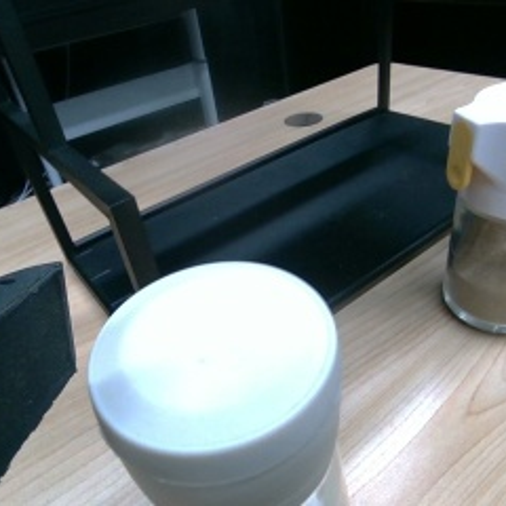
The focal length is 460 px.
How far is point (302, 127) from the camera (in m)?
0.56
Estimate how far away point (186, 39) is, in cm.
193.8
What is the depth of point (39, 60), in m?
1.72
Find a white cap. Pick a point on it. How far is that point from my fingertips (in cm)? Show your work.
Where the fingertips would meet: pixel (285, 283), depth ≈ 11.4 cm
White cap: pixel (213, 363), depth ≈ 9.7 cm
Ahead = object depth − fingertip depth = 9.7 − 11.4 = -1.7 cm
Right of the fingertips ≈ -1.7 cm
Down from the fingertips ≈ 1.6 cm
Straight-line distance = √(ahead² + right² + down²) = √((-1.7)² + (-1.7)² + 1.6²) = 2.9 cm
